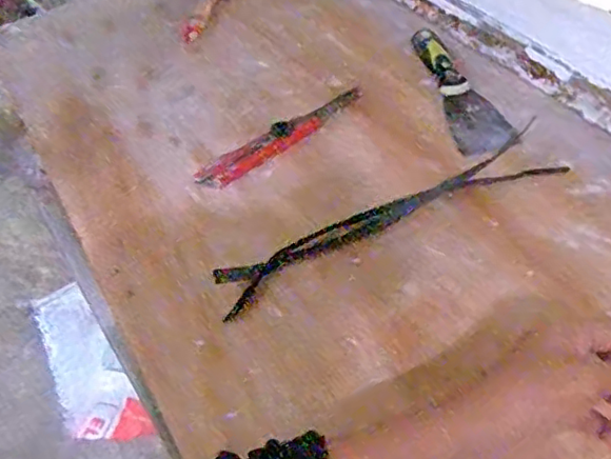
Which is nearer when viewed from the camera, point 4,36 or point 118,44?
point 4,36

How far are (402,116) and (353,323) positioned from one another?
24.2 centimetres

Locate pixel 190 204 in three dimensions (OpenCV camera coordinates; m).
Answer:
(-0.101, -0.022, 0.556)

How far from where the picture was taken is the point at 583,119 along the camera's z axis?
0.599 m

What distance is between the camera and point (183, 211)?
0.550 m

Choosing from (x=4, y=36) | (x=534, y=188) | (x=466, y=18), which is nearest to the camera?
(x=534, y=188)

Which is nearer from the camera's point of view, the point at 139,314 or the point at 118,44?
the point at 139,314

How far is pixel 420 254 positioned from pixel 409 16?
33.7 cm

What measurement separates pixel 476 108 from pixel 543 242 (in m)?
0.173

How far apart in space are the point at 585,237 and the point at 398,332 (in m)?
0.175

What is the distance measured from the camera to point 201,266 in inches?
20.18

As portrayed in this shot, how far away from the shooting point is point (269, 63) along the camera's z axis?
0.694 metres

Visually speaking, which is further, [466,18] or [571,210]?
[466,18]

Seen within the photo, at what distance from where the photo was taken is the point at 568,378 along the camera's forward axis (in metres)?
0.376

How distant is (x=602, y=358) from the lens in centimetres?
36.8

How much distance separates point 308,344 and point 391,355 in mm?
60

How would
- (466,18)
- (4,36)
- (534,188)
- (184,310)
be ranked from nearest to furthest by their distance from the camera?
(184,310)
(534,188)
(466,18)
(4,36)

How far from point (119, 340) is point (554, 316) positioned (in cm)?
31.7

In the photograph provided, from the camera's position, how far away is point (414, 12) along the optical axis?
72.5 centimetres

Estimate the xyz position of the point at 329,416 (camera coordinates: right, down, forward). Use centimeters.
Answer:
(1.6, 12.4, 42.5)

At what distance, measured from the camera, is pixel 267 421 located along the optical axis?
16.78 inches

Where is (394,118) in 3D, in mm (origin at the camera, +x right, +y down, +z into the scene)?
(86, -108, 620)

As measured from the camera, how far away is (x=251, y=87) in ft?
2.213
